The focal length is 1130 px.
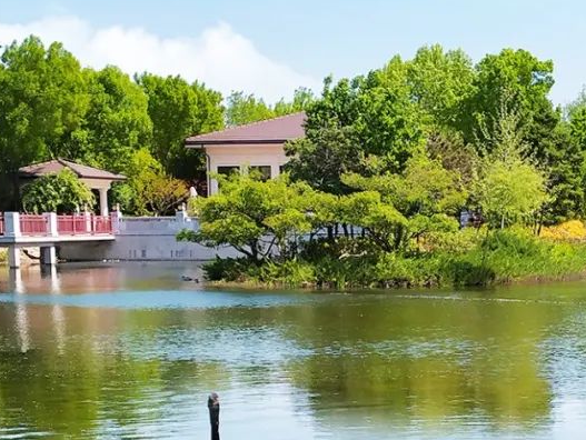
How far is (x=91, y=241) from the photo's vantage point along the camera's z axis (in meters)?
54.1

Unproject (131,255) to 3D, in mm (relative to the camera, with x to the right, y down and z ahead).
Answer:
(-7778, 1725, 55473)

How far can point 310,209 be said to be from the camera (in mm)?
39195

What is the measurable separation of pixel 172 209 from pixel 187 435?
5200 centimetres

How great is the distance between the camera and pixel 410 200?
124 feet

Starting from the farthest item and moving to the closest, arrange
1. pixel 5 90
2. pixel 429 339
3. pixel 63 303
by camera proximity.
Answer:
pixel 5 90, pixel 63 303, pixel 429 339

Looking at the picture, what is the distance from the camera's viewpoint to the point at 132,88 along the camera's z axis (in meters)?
72.9

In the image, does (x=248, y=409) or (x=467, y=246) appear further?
(x=467, y=246)

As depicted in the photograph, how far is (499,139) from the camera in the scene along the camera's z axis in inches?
1972

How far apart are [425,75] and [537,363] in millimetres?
57007

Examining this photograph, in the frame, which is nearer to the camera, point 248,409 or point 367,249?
point 248,409

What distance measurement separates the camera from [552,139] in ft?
176

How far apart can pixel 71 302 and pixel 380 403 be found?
751 inches

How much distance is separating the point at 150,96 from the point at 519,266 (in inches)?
1719

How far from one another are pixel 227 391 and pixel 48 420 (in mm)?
2743

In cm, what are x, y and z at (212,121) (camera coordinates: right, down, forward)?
(-525, -648, 7611)

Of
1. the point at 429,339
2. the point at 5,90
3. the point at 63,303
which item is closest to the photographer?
the point at 429,339

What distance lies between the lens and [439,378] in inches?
671

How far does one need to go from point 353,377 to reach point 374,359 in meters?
2.06

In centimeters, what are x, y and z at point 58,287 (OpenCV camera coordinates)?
(-794, 231, 3902)

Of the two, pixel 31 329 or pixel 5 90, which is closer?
pixel 31 329

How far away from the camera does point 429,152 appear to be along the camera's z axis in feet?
161

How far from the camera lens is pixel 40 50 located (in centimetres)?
6388
